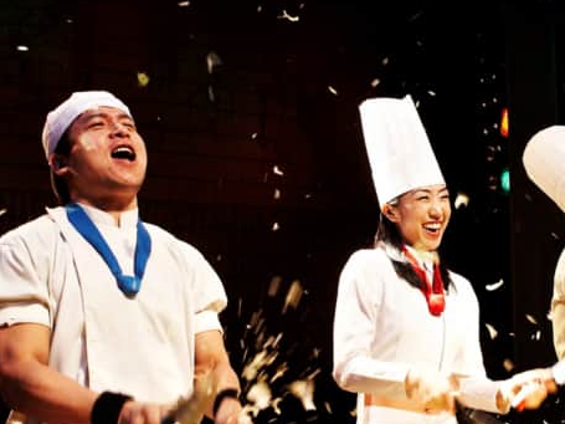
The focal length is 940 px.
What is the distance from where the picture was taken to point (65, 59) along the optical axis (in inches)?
185

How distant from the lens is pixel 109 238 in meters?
2.32

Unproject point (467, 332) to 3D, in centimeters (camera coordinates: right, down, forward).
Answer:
(61, 40, 303)

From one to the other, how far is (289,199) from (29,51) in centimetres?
149

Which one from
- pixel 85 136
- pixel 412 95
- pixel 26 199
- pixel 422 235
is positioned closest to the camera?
pixel 85 136

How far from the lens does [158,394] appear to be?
222 centimetres

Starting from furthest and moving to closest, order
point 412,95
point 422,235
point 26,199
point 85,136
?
point 412,95 > point 26,199 > point 422,235 > point 85,136

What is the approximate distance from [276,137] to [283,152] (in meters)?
0.09

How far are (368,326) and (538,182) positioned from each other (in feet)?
4.24

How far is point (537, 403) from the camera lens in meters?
2.41

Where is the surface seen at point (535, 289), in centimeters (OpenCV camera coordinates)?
(143, 44, 517)

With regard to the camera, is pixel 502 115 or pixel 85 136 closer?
pixel 85 136

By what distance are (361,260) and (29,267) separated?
1168 millimetres

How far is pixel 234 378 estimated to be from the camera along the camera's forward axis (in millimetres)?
2392

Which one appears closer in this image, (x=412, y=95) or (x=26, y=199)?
(x=26, y=199)

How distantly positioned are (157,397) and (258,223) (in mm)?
2897

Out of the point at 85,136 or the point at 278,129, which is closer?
the point at 85,136

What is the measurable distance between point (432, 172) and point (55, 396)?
1.61 meters

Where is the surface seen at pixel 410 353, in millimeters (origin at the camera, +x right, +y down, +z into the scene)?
(402, 446, 2929)

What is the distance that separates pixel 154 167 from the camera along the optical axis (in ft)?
15.9

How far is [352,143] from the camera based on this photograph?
5360 millimetres

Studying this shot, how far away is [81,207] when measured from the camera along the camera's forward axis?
7.71 feet

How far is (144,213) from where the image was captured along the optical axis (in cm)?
483
